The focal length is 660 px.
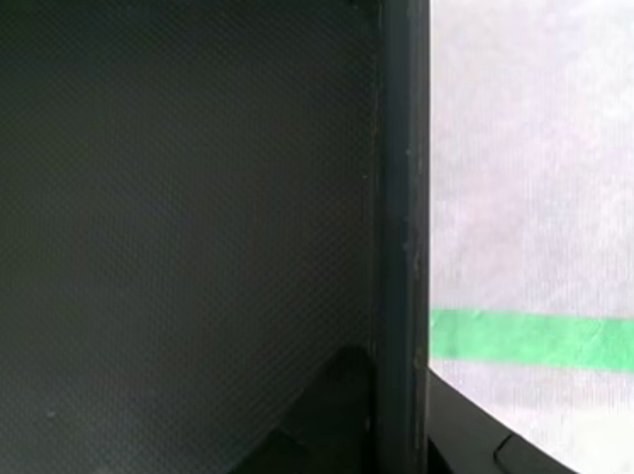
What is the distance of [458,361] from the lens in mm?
250

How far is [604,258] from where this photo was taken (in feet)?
0.819

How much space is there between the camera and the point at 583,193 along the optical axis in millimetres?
255

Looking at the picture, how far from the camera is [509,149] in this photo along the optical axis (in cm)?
26.1

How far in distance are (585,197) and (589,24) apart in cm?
7.1

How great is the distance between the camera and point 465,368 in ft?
0.819

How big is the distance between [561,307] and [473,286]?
0.111ft

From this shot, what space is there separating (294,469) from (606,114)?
23.8 cm

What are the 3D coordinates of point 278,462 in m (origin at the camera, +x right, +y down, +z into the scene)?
(-0.004, 0.023, 0.065)

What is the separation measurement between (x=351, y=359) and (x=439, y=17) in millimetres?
210

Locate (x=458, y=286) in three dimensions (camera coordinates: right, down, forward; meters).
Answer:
(0.055, 0.020, 0.255)

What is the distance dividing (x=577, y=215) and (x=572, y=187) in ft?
0.038

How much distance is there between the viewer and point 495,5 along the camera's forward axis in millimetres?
271

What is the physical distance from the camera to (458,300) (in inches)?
10.00

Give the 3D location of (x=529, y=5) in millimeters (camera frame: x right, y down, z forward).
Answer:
(87, -94, 269)

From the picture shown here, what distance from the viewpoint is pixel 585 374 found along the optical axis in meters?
0.244

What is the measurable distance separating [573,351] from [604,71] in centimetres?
11.1

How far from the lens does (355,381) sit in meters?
0.089
